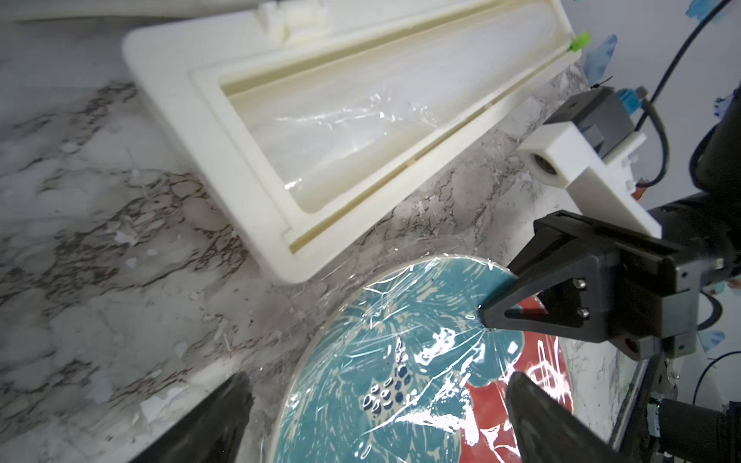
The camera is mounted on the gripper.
Is the separation between the plastic wrap at column 397, row 391 and the tool tip below 0.05 m? Yes or no?
Answer: no
